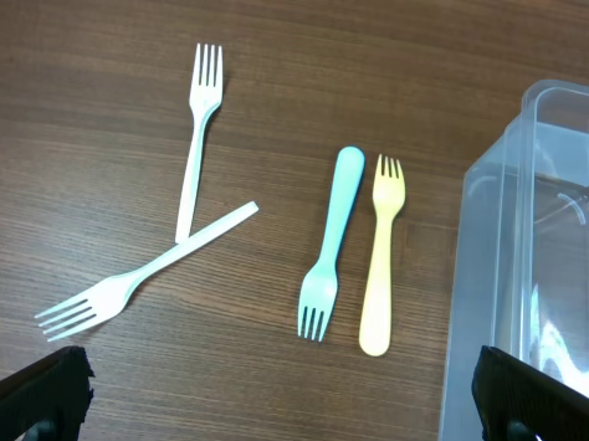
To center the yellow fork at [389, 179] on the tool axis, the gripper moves 85 millimetres to the right and 38 millimetres down.
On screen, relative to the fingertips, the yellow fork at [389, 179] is higher.
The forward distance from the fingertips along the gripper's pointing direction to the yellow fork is 237 millimetres.
